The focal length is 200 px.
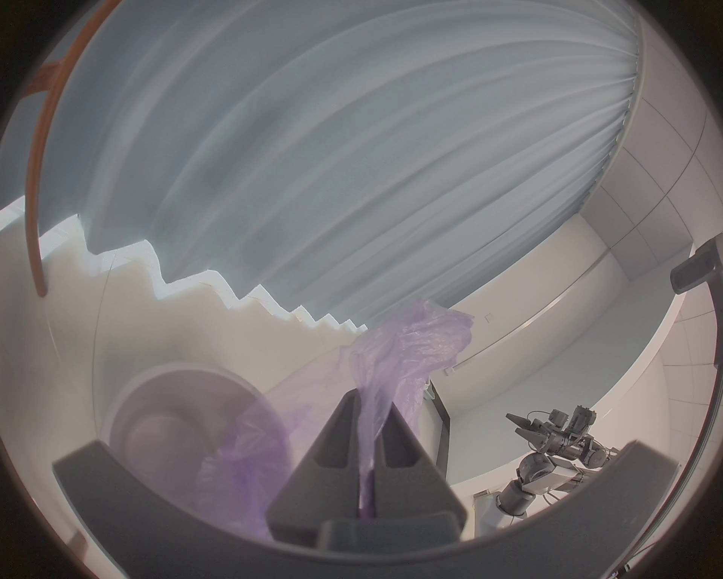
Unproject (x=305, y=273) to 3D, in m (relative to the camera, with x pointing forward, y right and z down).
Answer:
(0.662, -0.197, -0.055)

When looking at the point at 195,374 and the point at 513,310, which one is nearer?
the point at 195,374

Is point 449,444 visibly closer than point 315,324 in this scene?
No

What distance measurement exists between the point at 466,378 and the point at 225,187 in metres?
2.36

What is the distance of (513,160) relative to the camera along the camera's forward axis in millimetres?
509

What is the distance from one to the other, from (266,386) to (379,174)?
63.8 centimetres

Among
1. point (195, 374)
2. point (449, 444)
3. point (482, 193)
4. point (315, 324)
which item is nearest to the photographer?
point (195, 374)

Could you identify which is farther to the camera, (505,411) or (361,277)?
(505,411)

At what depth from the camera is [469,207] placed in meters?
0.67

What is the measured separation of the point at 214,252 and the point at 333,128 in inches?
15.91

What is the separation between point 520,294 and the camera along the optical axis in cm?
173.7

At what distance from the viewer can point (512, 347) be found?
1.69m

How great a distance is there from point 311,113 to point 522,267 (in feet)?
7.82

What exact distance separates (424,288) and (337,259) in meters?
0.72

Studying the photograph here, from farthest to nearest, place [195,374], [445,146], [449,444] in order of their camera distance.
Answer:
[449,444] → [445,146] → [195,374]

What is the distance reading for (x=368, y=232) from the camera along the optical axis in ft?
1.99

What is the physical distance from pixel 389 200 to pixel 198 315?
638mm

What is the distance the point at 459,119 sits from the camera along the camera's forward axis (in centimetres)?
35.6

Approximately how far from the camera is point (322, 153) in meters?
0.36

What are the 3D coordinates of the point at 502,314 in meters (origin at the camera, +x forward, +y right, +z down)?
(1.804, 1.494, 0.269)

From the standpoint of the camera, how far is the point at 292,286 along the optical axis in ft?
2.23

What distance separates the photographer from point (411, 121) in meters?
0.37

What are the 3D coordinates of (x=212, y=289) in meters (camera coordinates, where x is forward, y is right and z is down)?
(0.510, -0.457, -0.001)
